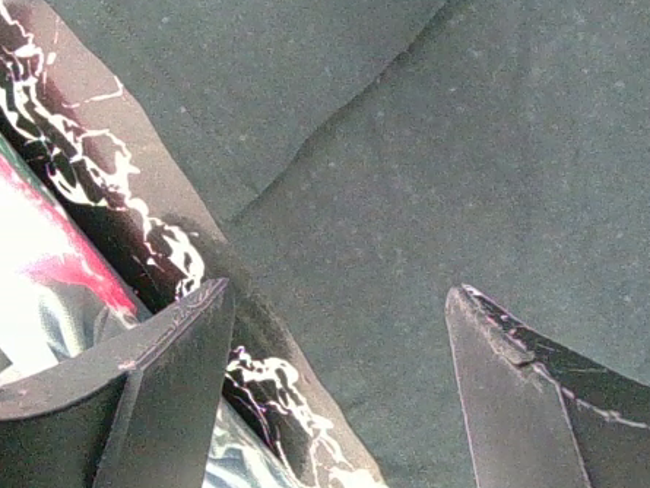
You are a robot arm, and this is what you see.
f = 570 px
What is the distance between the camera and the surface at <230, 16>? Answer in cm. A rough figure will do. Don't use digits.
Twenty-two centimetres.
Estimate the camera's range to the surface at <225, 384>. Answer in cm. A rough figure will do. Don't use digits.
Thirty centimetres.
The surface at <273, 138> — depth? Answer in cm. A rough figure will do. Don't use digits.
Twenty-four centimetres.
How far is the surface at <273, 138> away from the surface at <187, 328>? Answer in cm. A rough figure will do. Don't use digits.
Fourteen centimetres.
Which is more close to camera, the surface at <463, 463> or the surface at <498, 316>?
The surface at <498, 316>.
